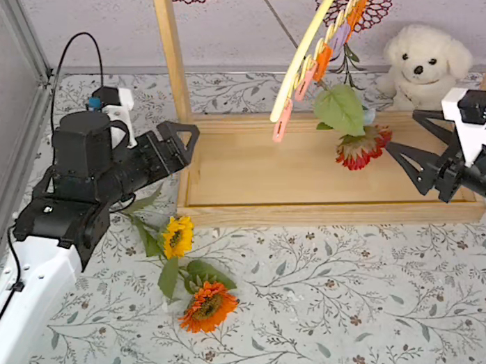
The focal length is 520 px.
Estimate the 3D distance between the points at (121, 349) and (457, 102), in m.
0.647
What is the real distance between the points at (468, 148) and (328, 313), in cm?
41.3
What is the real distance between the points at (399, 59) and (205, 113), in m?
0.434
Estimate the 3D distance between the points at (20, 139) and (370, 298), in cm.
83.0
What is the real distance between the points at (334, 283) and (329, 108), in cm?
32.1
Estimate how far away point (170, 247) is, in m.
0.903
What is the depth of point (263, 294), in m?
0.900
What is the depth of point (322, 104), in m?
0.816
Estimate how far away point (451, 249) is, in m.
0.952
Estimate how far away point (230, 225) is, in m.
0.965
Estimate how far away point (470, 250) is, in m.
0.948
